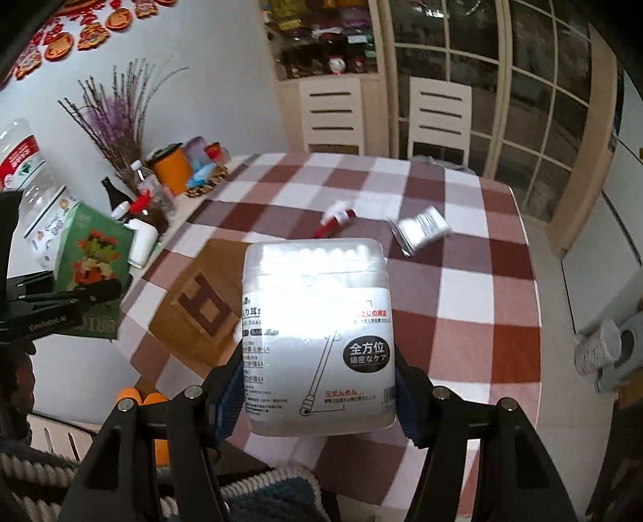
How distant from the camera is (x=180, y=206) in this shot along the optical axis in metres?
0.663

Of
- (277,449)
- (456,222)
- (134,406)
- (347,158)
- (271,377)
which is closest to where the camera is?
(134,406)

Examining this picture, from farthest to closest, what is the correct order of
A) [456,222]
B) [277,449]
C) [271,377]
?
[456,222], [277,449], [271,377]

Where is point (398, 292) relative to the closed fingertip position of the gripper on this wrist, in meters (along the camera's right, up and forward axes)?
(0.129, 0.008, 0.246)

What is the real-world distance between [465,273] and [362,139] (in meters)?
1.062

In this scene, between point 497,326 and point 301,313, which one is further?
point 497,326

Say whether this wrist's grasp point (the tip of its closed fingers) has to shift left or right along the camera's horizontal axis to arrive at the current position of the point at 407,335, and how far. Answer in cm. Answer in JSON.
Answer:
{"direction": "right", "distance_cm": 13.1}

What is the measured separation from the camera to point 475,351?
0.294 m

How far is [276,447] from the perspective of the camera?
0.888 feet

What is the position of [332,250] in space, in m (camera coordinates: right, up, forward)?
(0.008, 0.010, 0.109)

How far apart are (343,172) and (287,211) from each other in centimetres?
18.8

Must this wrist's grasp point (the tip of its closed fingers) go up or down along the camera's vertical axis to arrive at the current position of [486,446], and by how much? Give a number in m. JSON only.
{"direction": "down", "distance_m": 0.026}

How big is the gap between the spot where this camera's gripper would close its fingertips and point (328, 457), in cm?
23.8

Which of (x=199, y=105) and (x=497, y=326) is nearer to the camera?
(x=497, y=326)

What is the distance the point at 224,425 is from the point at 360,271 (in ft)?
0.272

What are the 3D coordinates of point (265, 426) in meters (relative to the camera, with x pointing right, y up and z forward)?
(-0.022, -0.066, 0.091)

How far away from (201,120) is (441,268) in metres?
0.946

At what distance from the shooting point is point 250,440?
0.278 metres

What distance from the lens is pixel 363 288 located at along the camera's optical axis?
0.342ft

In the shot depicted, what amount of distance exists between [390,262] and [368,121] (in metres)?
1.023

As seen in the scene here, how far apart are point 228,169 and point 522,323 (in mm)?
872

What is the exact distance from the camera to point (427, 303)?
1.164 feet

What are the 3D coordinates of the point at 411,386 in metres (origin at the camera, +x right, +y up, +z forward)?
(0.037, -0.044, 0.084)

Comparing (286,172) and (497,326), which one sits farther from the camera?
(286,172)

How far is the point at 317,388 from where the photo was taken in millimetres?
95

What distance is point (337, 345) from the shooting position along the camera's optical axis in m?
0.098

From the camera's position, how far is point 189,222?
59.4 centimetres
